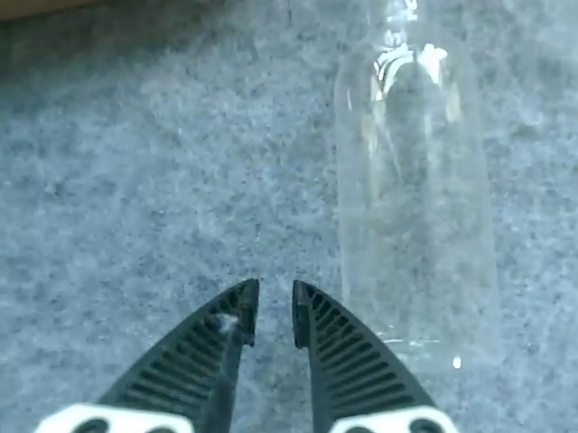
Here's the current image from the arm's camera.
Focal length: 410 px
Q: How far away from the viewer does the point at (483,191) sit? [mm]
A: 139 mm
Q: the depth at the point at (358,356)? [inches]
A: 4 in
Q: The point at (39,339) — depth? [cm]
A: 13 cm
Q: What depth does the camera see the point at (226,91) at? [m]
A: 0.14 m
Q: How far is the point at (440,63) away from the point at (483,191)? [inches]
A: 2 in
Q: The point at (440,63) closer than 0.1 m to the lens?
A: No
